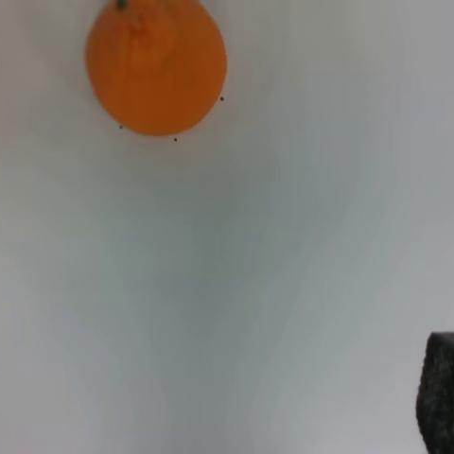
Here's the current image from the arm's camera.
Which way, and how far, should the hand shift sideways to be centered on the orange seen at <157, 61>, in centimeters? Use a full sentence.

Measured sideways from the fingers, the position of the orange seen at <157, 61> is 1.7 cm to the left.

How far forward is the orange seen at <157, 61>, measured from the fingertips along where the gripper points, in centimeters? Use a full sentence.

Only counting the approach direction, the orange seen at <157, 61> is forward of the fingertip plane by 22.2 cm.

